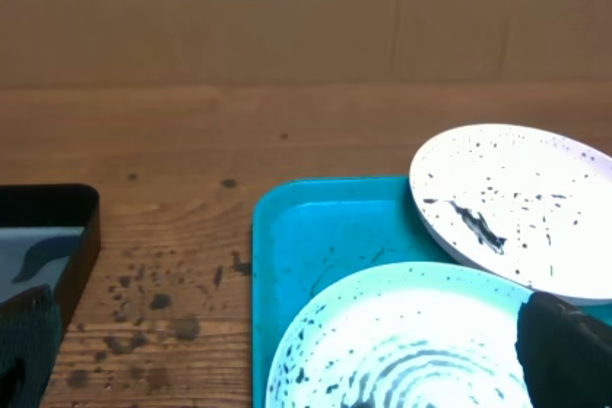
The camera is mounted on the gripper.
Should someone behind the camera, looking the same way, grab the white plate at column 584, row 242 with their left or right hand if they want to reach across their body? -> left
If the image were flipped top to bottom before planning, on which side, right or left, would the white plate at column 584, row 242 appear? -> right
